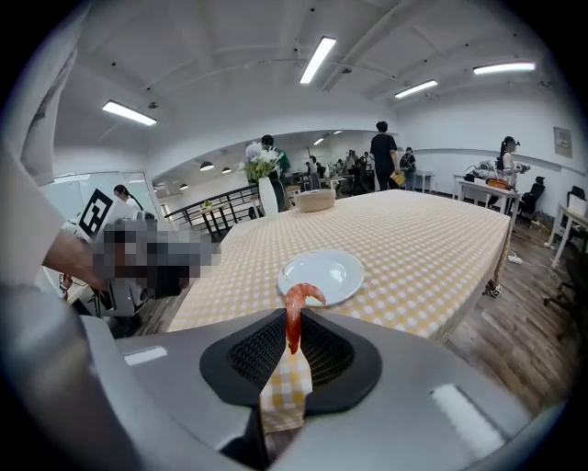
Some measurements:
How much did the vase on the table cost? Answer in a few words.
Can't tell from the photo.
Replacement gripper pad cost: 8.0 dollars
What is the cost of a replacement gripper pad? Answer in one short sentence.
A replacement gripper pad costs 8.0 dollars.
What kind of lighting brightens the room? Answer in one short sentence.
The room is lit by bright, long white ceiling lights.
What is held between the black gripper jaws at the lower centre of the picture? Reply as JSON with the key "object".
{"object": "shrimp"}
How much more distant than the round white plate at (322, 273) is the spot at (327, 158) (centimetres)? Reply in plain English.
By about 430.1 cm.
